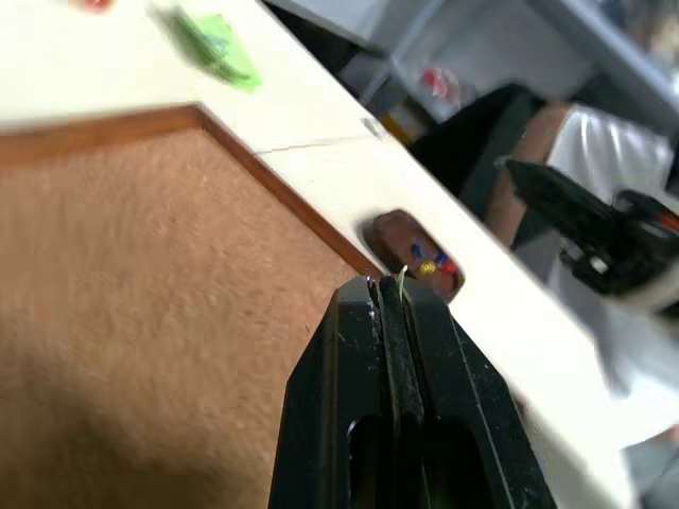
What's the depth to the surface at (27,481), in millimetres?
103
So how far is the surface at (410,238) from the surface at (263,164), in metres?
0.154
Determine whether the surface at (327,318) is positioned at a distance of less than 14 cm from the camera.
yes
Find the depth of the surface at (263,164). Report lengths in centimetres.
27.1
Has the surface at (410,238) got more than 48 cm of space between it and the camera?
no
